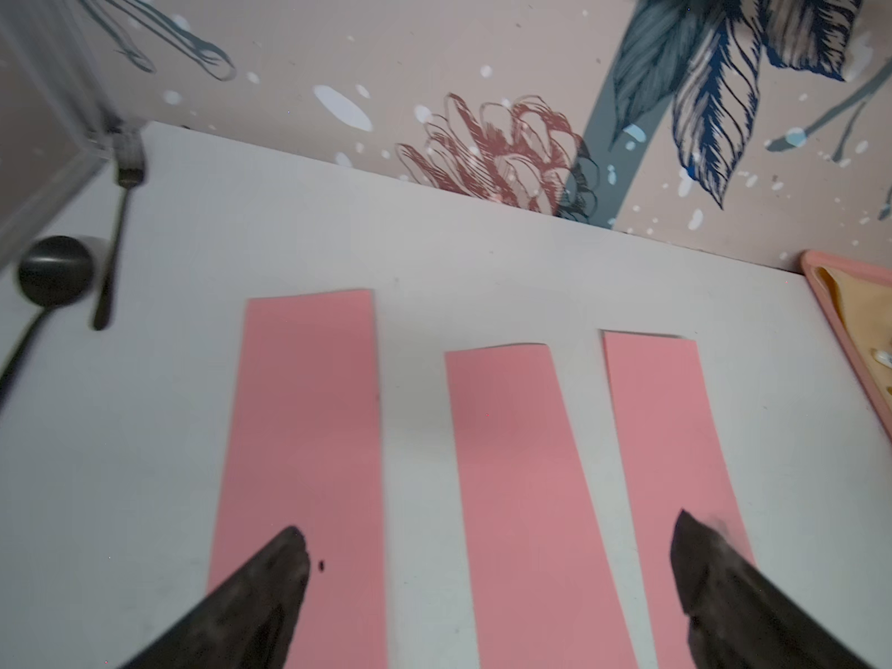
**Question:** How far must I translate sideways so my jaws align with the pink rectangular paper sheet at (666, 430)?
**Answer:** right: 6.6 in

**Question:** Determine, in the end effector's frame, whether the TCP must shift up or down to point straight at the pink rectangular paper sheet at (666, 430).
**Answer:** down

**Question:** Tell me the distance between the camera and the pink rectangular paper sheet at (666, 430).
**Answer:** 14.2 in

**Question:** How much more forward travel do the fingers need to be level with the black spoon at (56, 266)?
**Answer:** 8.5 in

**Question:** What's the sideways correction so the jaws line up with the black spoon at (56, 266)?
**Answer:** left: 13.2 in

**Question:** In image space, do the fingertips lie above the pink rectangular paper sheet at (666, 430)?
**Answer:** no

